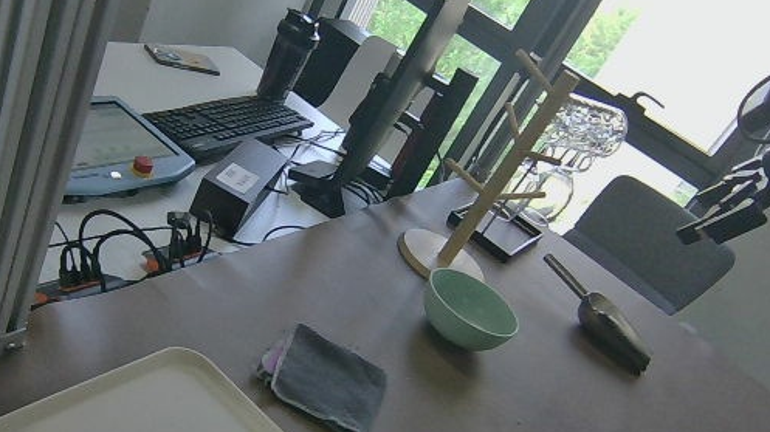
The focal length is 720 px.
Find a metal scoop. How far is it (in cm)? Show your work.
Position in the image: (605, 322)
Edges: (551, 254), (641, 370)
Apparent size = sqrt((641 - 551)^2 + (370 - 254)^2) = 147 px
Actual size ≈ 23.3 cm
Depth = focal length * actual size / apparent size = 720 * 23.3 / 147 = 114.1 cm
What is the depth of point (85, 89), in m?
0.48
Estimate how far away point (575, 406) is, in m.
0.97
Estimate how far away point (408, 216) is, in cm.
121.7
